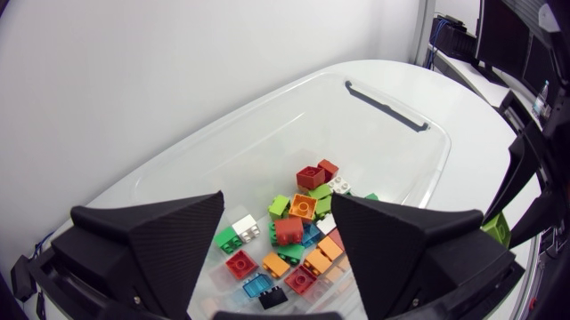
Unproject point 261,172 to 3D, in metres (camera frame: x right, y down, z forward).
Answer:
(-0.019, 0.035, 0.256)

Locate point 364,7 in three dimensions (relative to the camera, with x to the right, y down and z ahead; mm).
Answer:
(356, -558, 622)

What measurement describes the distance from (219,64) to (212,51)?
3.9 cm

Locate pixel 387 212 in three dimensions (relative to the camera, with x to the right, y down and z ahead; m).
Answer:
(0.037, 0.023, 0.057)

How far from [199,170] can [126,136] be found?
11.99 inches

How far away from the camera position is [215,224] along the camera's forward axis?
92 millimetres

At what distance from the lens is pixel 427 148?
182mm

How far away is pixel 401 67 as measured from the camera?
65.8cm

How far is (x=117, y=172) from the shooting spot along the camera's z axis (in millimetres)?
375

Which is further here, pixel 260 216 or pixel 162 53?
pixel 162 53

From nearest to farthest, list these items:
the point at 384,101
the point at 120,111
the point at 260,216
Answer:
the point at 384,101
the point at 260,216
the point at 120,111

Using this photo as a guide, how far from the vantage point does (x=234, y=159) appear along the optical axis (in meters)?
0.22

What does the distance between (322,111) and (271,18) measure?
322mm

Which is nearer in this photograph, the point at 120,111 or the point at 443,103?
the point at 120,111

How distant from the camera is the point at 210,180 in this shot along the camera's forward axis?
208 millimetres

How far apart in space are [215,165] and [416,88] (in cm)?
66.6

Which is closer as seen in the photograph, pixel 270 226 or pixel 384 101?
pixel 384 101

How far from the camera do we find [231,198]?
0.24m

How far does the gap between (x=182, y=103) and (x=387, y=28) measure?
1.01 m

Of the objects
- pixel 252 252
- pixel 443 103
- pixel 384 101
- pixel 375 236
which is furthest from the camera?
pixel 443 103

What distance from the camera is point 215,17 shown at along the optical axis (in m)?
0.35

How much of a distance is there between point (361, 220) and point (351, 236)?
14 mm

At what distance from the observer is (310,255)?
225mm
